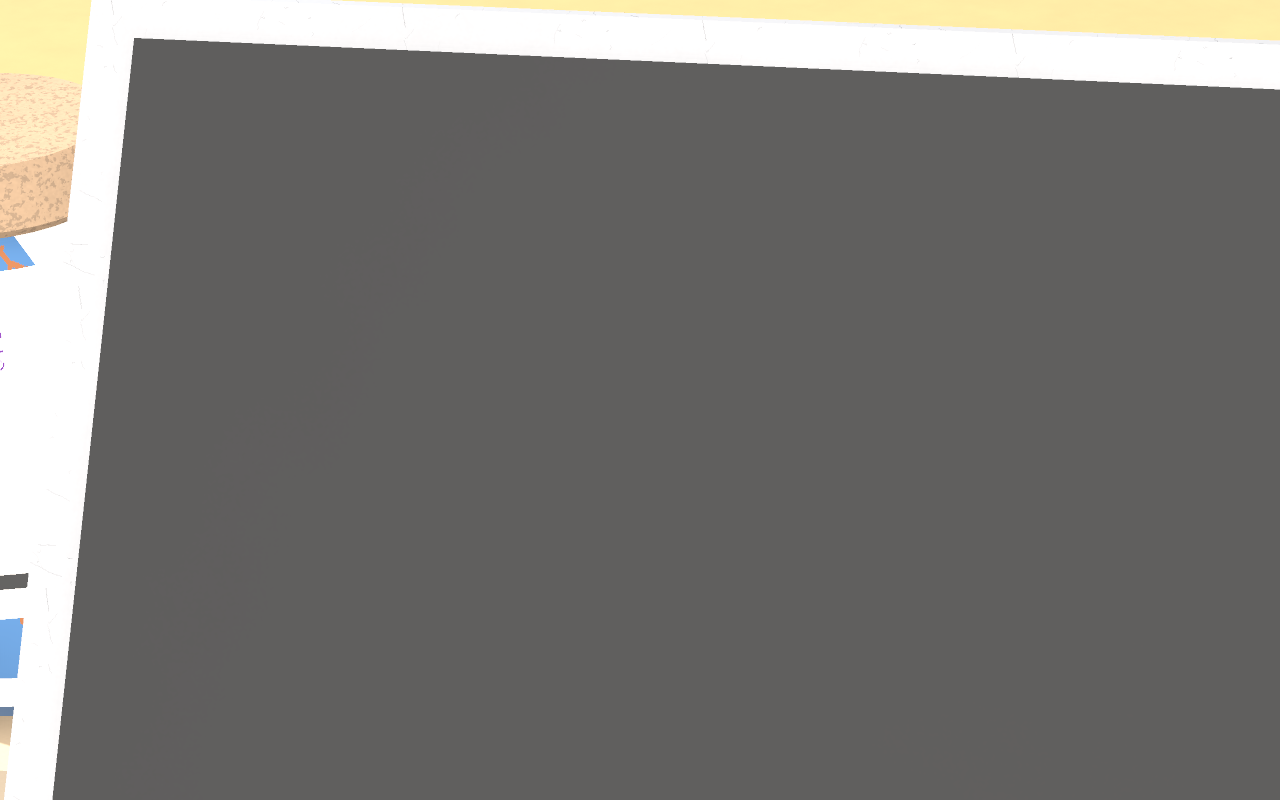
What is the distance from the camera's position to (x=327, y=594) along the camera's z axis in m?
0.537

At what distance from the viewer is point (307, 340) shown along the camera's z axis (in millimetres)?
544

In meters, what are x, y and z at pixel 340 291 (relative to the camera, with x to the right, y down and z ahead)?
(-0.053, -0.019, 0.544)

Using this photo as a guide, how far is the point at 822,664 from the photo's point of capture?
20.57 inches

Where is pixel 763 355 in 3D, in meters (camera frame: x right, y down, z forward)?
(0.021, -0.008, 0.532)

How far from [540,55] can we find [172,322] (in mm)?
81

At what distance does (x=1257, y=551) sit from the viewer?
515mm

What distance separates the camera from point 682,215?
0.538 m

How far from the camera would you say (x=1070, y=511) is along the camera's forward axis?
52.0 cm

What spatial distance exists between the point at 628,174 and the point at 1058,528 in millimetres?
98

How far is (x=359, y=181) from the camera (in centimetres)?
54.7

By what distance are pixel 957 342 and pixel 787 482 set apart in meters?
0.038

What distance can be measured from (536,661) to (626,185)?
85 mm

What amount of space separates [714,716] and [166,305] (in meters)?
0.123

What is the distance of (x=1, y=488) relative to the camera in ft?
2.030

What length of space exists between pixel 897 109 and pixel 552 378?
7.6 cm

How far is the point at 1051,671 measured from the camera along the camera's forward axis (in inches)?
20.35

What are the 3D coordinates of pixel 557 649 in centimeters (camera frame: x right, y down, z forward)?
(-1.4, 4.3, 53.0)
